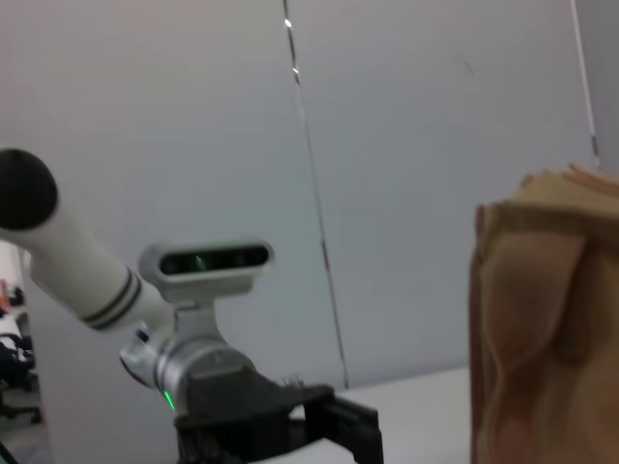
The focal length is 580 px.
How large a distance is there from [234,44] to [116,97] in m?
0.169

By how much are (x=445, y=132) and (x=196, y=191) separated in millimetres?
350

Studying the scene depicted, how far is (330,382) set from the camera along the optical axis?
31.88 inches

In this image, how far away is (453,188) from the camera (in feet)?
2.677

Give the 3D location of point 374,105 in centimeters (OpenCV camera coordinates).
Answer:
(8.0, -17.5, 80.3)

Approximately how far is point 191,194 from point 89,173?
13.1 centimetres

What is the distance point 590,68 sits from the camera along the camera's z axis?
0.811 meters

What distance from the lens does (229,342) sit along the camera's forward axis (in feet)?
2.604

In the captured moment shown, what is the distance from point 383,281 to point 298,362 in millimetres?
161

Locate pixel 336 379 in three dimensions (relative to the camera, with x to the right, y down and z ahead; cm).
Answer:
(2.7, 20.2, 81.0)

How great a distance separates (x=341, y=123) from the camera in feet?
2.621

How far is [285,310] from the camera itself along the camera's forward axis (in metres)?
0.799

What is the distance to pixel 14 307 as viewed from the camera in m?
3.672

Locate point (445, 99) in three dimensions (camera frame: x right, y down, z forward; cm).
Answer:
(17.8, -18.5, 81.2)

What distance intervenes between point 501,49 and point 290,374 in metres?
0.534

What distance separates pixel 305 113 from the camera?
794mm

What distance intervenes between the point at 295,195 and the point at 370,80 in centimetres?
18.8

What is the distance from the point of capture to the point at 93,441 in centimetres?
77.7
